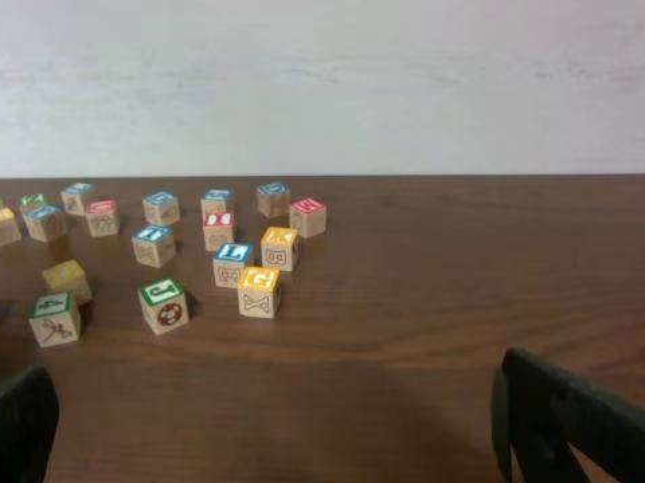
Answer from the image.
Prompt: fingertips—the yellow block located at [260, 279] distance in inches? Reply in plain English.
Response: roughly 10.3 inches

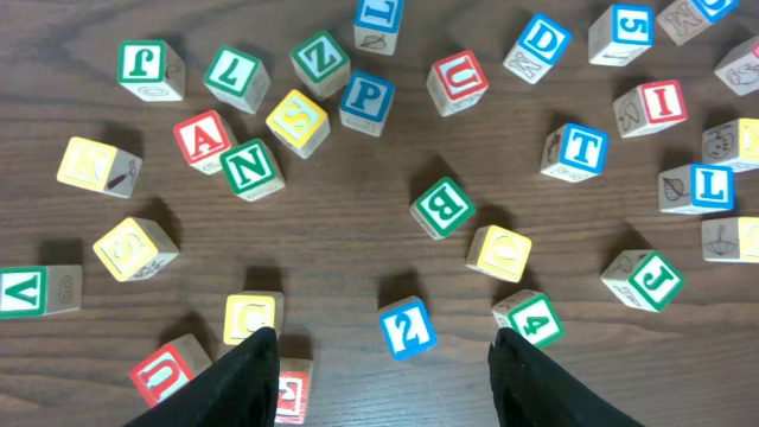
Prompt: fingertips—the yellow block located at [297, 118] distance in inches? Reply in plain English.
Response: roughly 7.6 inches

